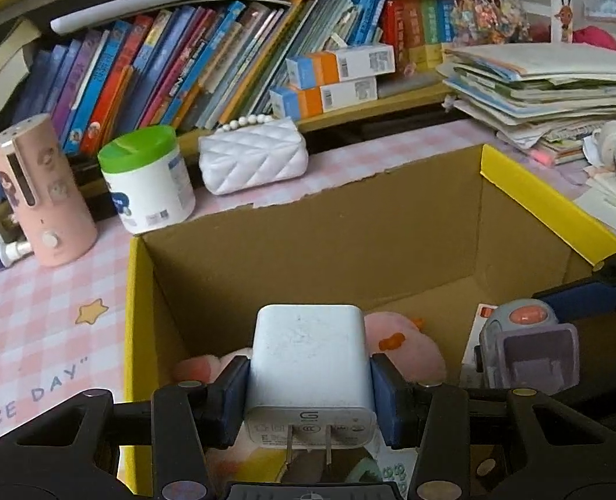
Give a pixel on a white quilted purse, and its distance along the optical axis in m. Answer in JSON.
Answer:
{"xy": [254, 155], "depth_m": 0.481}

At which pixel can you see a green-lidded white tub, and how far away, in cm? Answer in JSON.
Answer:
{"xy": [146, 178], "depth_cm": 42.7}

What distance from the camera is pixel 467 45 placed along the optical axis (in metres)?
0.61

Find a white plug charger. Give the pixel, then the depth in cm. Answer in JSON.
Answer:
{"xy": [309, 359], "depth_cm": 13.8}

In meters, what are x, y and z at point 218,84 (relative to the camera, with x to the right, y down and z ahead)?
(-0.127, -0.234, 0.578)

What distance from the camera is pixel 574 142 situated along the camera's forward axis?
0.46 metres

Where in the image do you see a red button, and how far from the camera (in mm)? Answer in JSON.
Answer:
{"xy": [530, 313], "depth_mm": 169}

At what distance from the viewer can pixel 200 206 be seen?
0.50m

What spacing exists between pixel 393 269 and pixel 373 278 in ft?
0.05

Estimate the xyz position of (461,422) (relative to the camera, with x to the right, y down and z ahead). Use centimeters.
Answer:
(3.1, 3.5, 8.0)

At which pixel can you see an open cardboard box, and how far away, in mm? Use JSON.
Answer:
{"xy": [539, 199], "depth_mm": 231}

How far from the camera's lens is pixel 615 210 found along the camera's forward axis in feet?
1.27

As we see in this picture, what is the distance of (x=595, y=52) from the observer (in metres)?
0.50

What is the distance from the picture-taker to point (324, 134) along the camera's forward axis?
60.6 cm

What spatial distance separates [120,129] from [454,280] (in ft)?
1.56

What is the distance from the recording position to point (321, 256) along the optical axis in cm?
28.2

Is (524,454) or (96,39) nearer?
(524,454)

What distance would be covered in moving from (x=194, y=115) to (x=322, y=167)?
20.9 centimetres

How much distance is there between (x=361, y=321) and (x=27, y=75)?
1.755 ft

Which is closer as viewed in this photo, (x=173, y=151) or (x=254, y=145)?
(x=173, y=151)

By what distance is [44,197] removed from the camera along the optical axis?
40.6 centimetres

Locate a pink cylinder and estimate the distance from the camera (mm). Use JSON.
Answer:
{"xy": [41, 190], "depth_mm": 402}

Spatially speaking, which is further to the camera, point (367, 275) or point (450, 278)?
point (450, 278)
